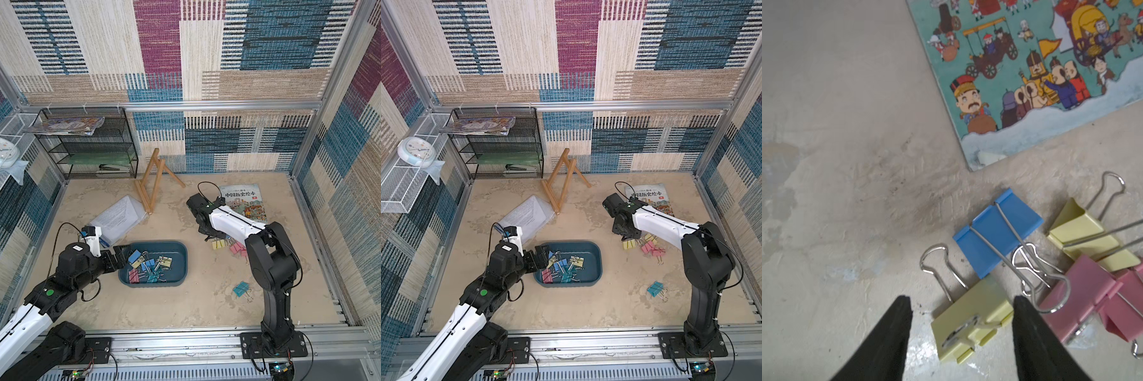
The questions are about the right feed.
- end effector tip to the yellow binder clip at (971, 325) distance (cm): 4.3
